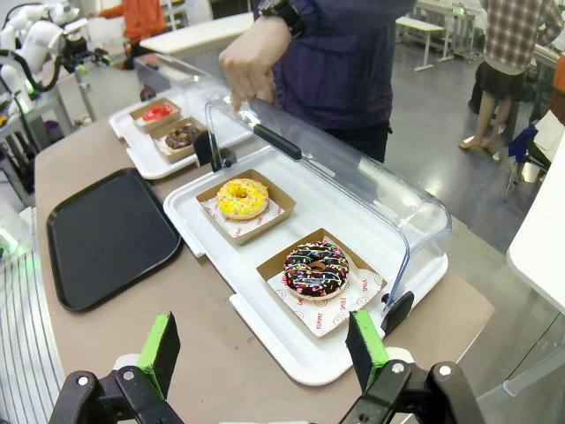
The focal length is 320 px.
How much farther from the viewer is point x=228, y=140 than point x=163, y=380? The additional distance from the camera to point x=228, y=140, beyond point x=163, y=380, is 52.5 cm.
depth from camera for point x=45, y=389 Seen from the camera, point x=45, y=389 lies at a depth of 46.7 cm.
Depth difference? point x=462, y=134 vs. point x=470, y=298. Point x=462, y=134 is farther from the camera than point x=470, y=298 by 194.8 cm.
